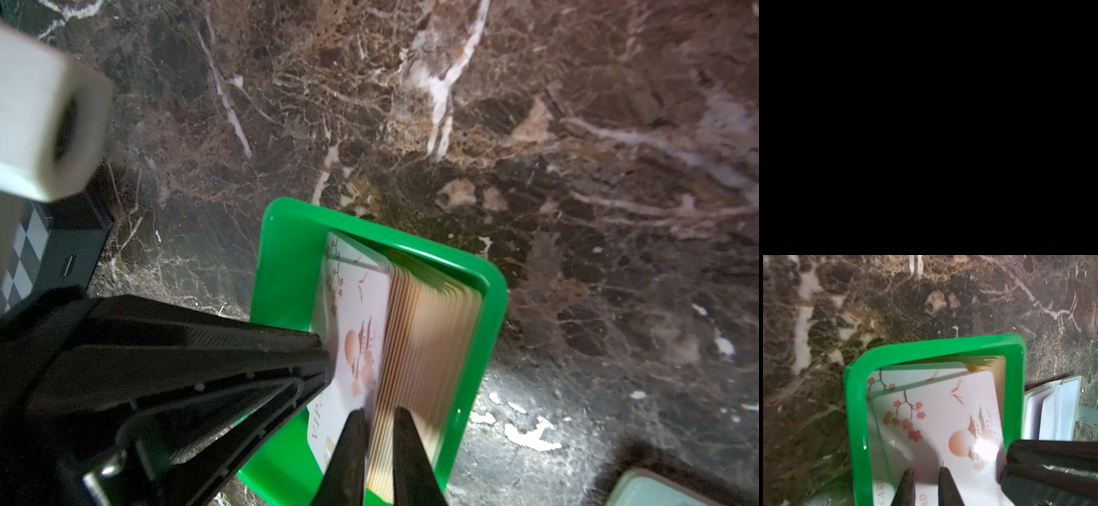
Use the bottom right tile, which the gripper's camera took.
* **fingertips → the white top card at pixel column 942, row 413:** 3.0 centimetres
